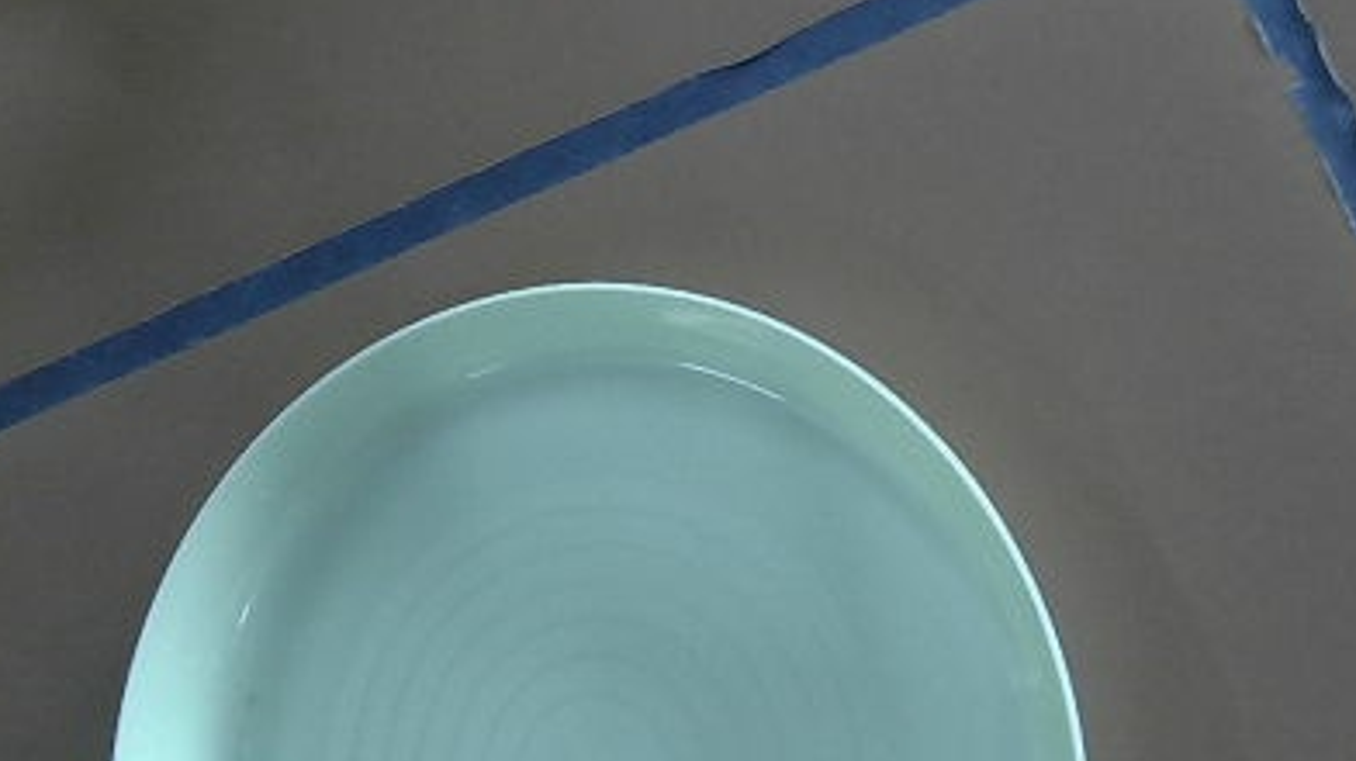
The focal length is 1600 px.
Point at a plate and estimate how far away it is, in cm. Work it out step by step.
Location: (600, 676)
Opposite edges: (133, 660), (1063, 660)
Size in the image = 1063 - 133 = 930 px
True size ≈ 18.6 cm
Depth = focal length * true size / size in the image = 1600 * 18.6 / 930 = 32.0 cm
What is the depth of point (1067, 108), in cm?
31.3
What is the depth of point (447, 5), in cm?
35.2
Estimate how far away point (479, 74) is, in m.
0.35
